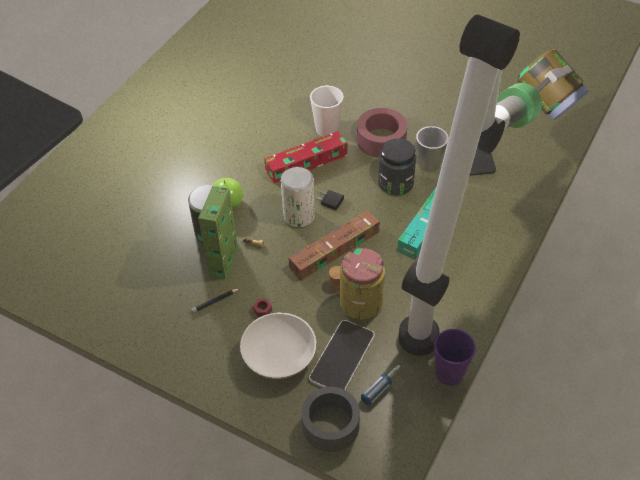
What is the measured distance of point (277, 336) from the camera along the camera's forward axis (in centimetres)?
163.9

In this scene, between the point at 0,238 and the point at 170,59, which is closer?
the point at 0,238

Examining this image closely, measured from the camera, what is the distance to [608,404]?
8.079 ft

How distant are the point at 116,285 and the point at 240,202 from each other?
1.025 feet

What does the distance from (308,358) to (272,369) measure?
0.231 ft

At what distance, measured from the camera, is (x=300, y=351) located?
1617 mm

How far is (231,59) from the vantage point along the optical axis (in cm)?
216.9

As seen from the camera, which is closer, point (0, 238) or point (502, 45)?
point (502, 45)

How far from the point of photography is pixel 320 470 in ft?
4.830

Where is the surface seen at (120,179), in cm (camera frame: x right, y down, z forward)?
(-44.3, -13.4, 191.3)

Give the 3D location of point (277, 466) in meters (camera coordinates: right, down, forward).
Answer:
(-0.117, 0.621, 2.361)

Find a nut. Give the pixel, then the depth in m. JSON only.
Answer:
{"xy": [260, 304], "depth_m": 1.684}

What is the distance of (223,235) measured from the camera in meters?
1.662

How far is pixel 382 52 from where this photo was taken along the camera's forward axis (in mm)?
2176

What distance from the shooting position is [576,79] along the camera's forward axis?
1.570 metres

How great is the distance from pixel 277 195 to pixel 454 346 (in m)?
0.542

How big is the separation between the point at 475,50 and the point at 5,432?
185.7 cm

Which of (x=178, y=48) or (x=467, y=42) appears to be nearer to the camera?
(x=467, y=42)
